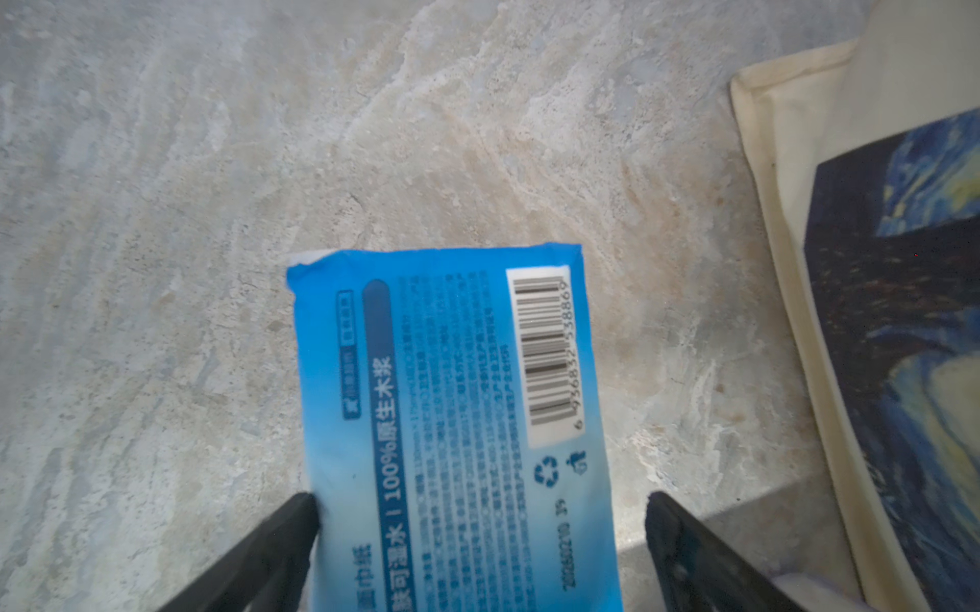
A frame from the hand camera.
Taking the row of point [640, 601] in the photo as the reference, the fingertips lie above it.
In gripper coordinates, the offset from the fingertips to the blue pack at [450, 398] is 1 cm to the left, 3 cm up and 1 cm forward.
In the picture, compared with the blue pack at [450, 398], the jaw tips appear lower.
